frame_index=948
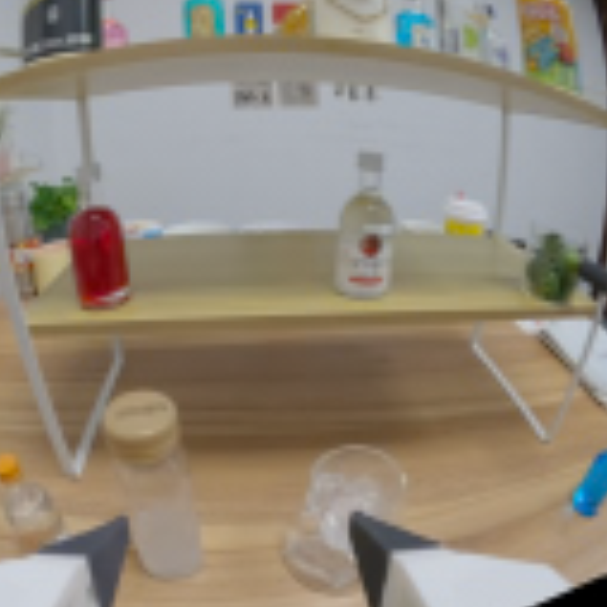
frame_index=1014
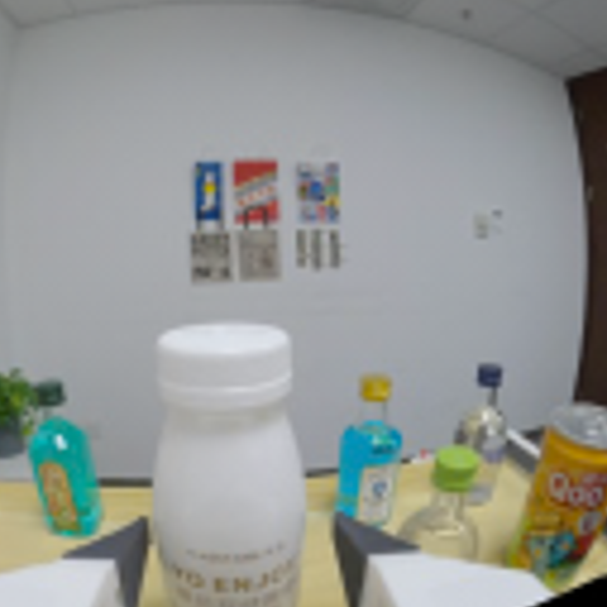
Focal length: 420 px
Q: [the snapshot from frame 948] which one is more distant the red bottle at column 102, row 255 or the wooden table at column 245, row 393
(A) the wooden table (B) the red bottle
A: (A) the wooden table
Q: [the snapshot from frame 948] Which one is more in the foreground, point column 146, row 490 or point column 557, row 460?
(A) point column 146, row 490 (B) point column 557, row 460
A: (A) point column 146, row 490
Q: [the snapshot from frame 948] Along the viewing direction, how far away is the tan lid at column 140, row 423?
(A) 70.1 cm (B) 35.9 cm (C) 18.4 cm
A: (C) 18.4 cm
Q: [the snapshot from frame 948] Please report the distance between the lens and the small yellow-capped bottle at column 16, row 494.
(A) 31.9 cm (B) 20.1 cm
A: (B) 20.1 cm
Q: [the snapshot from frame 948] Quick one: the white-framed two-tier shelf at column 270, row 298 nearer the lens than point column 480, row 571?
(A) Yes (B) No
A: (B) No
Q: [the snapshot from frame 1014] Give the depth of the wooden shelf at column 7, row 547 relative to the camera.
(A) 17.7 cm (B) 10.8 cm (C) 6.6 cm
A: (A) 17.7 cm
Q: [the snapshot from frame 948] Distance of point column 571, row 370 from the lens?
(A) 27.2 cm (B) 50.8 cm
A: (B) 50.8 cm
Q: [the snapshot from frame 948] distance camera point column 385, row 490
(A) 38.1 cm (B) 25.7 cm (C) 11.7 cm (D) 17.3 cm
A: (B) 25.7 cm
